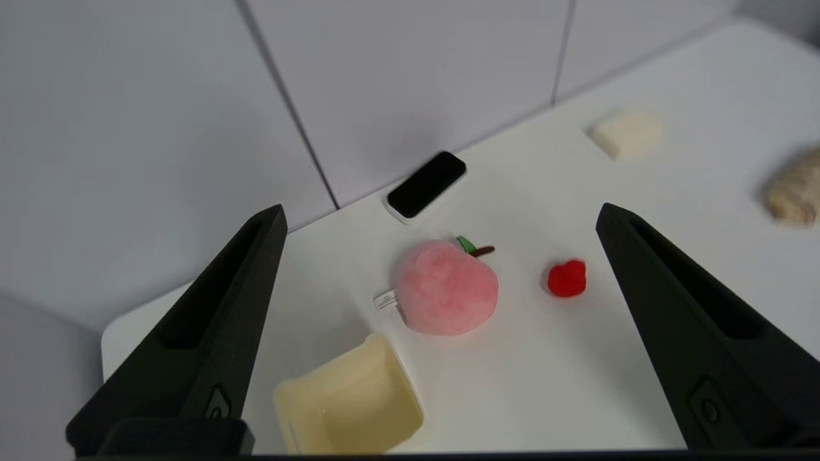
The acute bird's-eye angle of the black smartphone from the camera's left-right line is 43°.
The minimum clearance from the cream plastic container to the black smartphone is 22.0 cm.
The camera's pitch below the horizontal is 56°.
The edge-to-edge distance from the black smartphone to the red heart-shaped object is 19.2 cm.
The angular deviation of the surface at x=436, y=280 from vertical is 72°.
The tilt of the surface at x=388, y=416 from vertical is 84°.
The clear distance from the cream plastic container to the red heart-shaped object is 20.9 cm.
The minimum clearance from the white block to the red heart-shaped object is 20.9 cm.
